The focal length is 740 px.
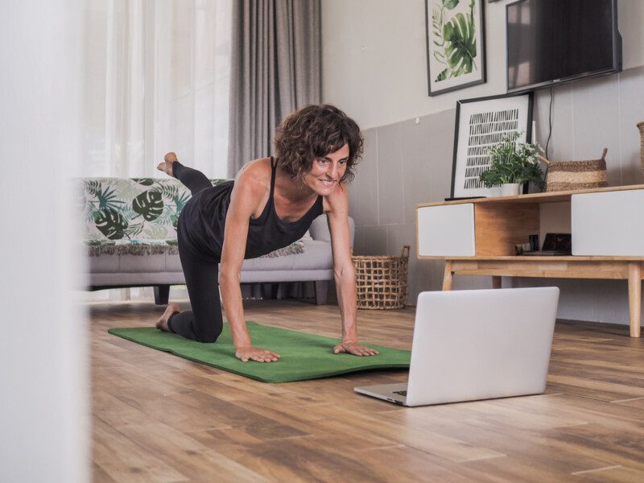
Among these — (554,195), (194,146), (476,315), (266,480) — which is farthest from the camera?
(194,146)

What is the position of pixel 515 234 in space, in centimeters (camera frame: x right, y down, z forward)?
(97, -3, 372)

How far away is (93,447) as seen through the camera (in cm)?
122

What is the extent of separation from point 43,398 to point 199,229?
222cm

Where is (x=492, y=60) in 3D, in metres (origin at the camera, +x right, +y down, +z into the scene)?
(0.96, -1.02, 4.20)

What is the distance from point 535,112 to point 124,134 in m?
2.94

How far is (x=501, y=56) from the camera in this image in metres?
4.12

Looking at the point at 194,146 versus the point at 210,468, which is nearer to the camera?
the point at 210,468

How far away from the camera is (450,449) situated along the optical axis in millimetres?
1197

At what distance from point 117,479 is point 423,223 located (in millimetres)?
3110

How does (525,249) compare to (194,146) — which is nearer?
(525,249)

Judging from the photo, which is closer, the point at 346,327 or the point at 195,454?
the point at 195,454

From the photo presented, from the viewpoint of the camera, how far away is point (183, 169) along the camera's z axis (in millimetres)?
3176

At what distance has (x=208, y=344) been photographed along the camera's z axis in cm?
265

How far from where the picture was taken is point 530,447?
1.21 m

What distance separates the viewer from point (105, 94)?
209 inches

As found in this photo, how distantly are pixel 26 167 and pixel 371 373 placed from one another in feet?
5.76

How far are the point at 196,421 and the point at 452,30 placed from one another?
11.7ft

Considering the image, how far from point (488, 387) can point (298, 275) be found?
119 inches

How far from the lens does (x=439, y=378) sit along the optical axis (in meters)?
1.55

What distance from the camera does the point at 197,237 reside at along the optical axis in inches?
101

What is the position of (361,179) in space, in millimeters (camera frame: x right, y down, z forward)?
(288, -450, 5363)

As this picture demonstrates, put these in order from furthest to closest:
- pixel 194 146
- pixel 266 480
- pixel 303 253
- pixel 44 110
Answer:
pixel 194 146
pixel 303 253
pixel 266 480
pixel 44 110
